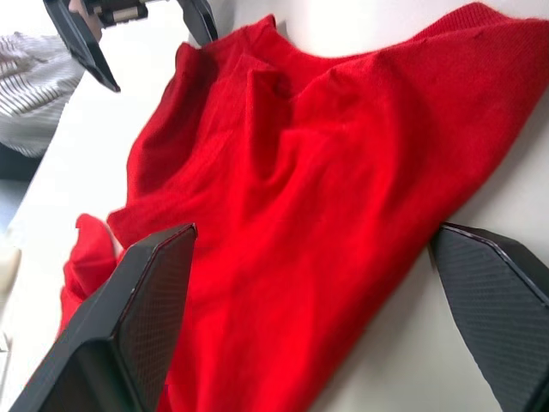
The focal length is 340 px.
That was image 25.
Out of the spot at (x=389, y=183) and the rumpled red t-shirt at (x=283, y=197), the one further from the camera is the rumpled red t-shirt at (x=283, y=197).
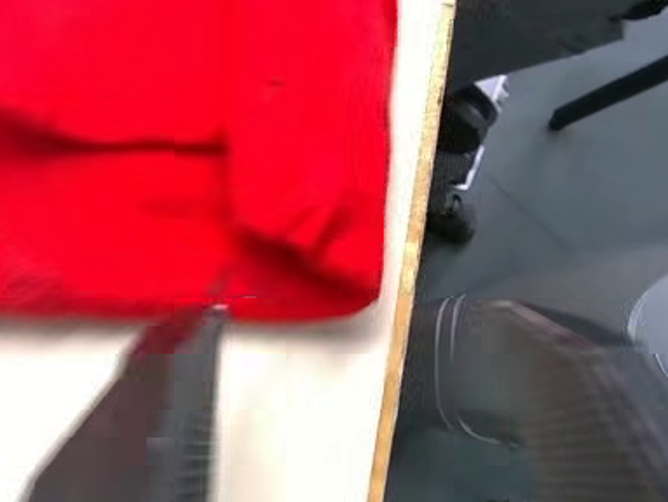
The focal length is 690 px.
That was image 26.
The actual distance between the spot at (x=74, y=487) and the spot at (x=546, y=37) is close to 0.435 m.
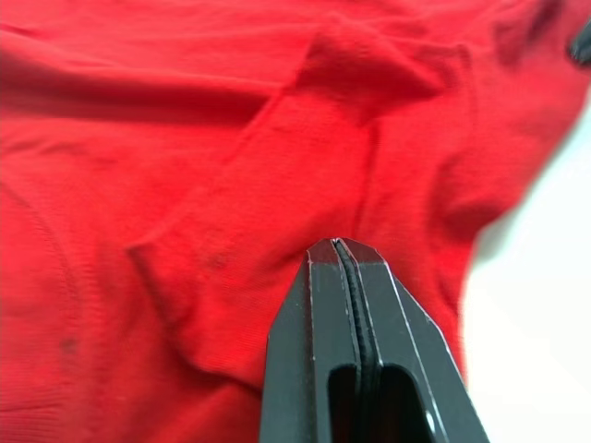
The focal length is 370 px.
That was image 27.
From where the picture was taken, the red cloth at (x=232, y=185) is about 0.104 m away.
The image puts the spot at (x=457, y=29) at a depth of 0.132 m.
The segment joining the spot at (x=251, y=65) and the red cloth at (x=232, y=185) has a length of 0.056 m.
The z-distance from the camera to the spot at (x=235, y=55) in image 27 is 0.140 m.
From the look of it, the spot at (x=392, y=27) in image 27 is 0.132 m from the camera.
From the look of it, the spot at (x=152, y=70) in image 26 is 0.136 m from the camera.
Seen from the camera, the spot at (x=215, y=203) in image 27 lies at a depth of 0.101 m.
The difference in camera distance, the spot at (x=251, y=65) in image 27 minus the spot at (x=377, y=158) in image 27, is 0.028 m.
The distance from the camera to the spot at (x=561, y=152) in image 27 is 0.116 m.
